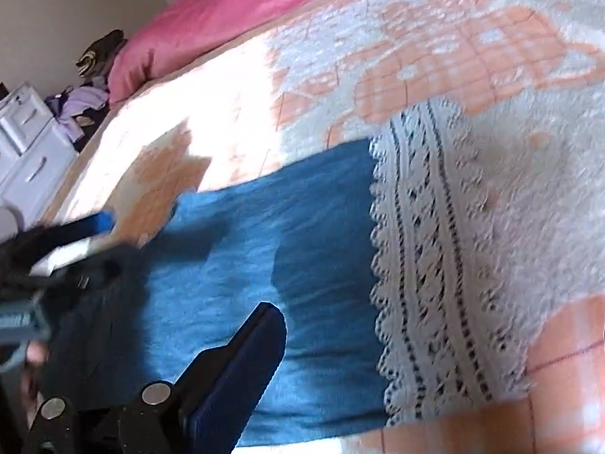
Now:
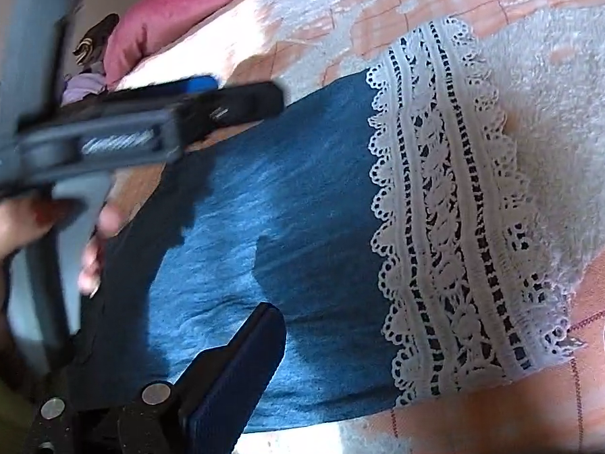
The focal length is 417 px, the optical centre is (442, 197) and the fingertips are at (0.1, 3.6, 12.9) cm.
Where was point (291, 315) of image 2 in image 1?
[297, 347]
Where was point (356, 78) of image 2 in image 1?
[359, 145]
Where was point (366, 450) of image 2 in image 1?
out of view
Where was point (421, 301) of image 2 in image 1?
[409, 345]
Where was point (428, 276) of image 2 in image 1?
[416, 326]
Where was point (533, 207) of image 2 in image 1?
[502, 275]
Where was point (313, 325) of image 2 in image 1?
[318, 359]
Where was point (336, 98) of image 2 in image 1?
[340, 163]
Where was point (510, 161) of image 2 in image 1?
[487, 236]
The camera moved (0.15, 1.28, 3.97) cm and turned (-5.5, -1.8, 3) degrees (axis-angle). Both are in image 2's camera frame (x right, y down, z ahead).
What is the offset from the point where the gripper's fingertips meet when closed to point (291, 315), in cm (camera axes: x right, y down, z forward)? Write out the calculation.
Match in image 1: (297, 347)
Lens distortion: large, but it mostly cancels out here
Corrected for the turn = (297, 347) rotated by (5.5, 1.8, -3) degrees = (322, 309)
Disparity in x = 322 − 291 = 31 px
Pixels from centre = 322 − 442 = -120 px
Depth = (focal length × move right − pixels from centre × move ahead) ÷ disparity = (417 × 0.15 − (-120) × 3.97) ÷ 31 = (62.55 − (-476.4)) ÷ 31 = 538.95 ÷ 31 = 17.4 cm
Right of the camera ≈ -6.8 cm
Down from the camera ≈ 5.3 cm
Offset = (right, down, depth) − fingertips = (-6.8, 5.3, 17.4) − (0.1, 3.6, 12.9) = (-6.9, 1.7, 4.5) cm
Between the fingers? no
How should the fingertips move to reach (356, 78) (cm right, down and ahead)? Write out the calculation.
Match in image 1: (359, 145)
Lens distortion: too large to triangulate
Estimated depth ≈ 26.7 cm
Right of the camera ≈ -5.8 cm
Down from the camera ≈ -8.0 cm
Offset = (right, down, depth) − fingertips = (-5.8, -8.0, 26.7) − (0.1, 3.6, 12.9) = (-5.9, -11.6, 13.8) cm
Between the fingers? no
